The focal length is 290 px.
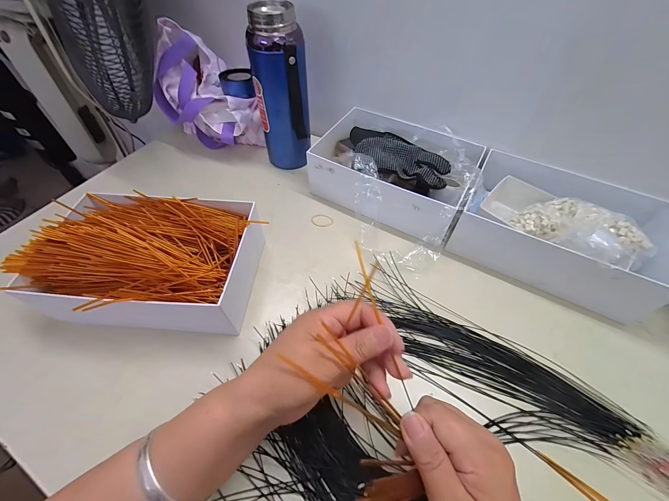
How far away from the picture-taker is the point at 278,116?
45.6 centimetres

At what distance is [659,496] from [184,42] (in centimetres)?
79.1

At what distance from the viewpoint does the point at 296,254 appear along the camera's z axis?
42.1 cm

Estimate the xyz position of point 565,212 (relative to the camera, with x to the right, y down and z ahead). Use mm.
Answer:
(296, -49, 375)

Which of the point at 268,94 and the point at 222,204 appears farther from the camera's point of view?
the point at 268,94

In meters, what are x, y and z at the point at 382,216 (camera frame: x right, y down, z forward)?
(0.066, -0.046, 0.397)

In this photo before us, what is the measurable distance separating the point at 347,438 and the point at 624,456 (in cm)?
25.8

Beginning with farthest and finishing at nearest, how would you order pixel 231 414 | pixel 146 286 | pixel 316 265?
pixel 316 265, pixel 146 286, pixel 231 414

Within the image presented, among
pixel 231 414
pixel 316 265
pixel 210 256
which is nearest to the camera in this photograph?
pixel 231 414

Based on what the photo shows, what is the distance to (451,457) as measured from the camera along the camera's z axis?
0.200m

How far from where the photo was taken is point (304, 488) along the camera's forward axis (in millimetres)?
262

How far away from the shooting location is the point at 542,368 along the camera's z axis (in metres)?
0.324

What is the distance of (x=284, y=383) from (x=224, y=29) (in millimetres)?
611

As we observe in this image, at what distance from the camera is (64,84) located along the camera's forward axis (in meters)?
0.508

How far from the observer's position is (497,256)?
39.7 centimetres

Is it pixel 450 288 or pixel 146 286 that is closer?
pixel 146 286

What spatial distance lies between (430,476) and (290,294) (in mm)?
246

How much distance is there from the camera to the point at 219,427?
0.693ft

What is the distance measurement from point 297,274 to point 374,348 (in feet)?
0.649

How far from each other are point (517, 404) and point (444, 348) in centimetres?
8.6

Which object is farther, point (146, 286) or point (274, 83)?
point (274, 83)

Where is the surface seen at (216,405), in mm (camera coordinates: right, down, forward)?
(-88, 116, 218)

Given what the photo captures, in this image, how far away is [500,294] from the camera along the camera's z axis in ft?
1.229
